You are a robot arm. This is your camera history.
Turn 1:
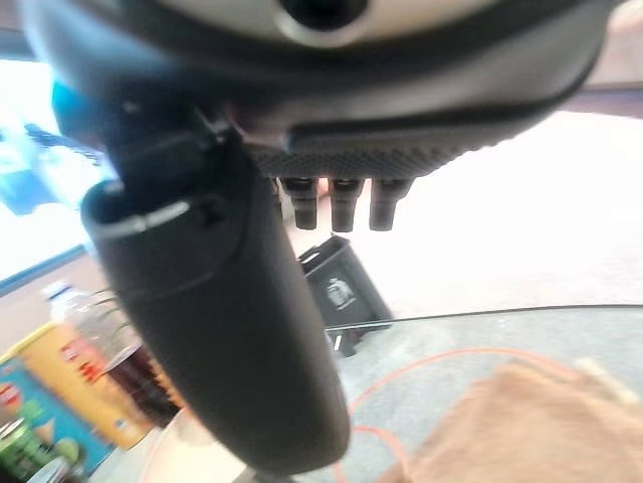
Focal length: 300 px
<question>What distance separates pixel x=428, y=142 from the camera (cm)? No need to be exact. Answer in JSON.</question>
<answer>{"value_cm": 6}</answer>
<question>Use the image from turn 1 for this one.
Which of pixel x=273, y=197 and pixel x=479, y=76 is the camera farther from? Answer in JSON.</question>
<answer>{"value": "pixel x=273, y=197"}</answer>
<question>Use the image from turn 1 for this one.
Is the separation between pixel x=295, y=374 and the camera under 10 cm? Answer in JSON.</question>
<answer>{"value": true}</answer>
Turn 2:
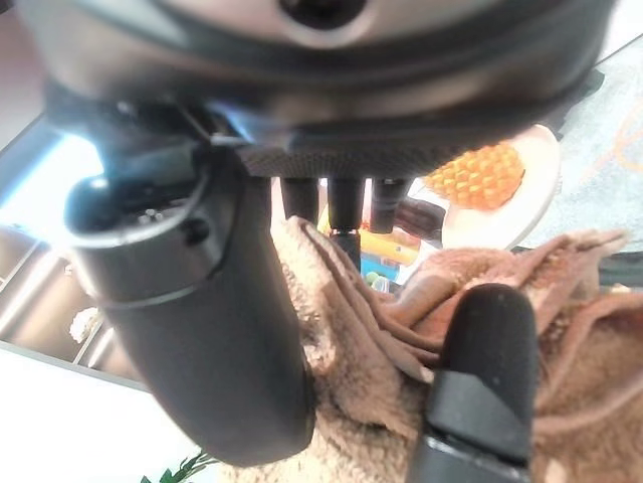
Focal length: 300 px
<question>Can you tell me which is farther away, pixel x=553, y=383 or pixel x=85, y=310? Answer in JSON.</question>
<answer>{"value": "pixel x=85, y=310"}</answer>
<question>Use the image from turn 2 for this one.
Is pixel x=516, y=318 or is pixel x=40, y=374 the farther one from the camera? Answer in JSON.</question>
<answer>{"value": "pixel x=40, y=374"}</answer>
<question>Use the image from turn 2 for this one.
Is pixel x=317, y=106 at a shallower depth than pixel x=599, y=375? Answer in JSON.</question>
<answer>{"value": true}</answer>
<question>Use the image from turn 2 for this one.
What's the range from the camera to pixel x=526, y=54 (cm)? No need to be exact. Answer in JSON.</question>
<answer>{"value_cm": 4}</answer>
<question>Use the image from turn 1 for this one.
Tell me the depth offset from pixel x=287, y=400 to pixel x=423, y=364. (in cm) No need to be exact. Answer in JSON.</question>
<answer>{"value_cm": 19}</answer>
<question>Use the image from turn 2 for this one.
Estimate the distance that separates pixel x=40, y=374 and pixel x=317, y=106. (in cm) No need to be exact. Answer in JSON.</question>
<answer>{"value_cm": 146}</answer>
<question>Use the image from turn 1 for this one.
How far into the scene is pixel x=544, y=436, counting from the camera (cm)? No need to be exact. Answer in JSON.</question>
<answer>{"value_cm": 17}</answer>
